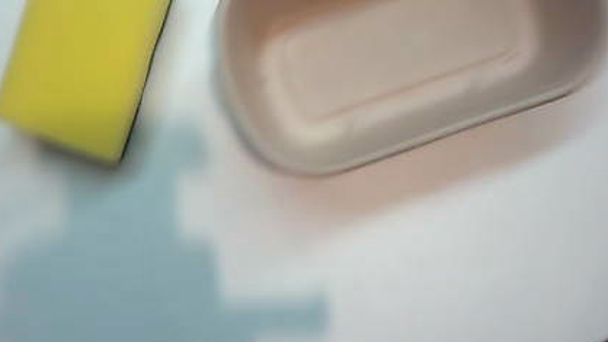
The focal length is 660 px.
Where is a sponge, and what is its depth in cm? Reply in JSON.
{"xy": [70, 90], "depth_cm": 34.2}
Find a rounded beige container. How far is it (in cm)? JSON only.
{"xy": [403, 29], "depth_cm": 36.4}
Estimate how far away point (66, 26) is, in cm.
34.3
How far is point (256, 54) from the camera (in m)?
0.36
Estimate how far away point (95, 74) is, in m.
0.34
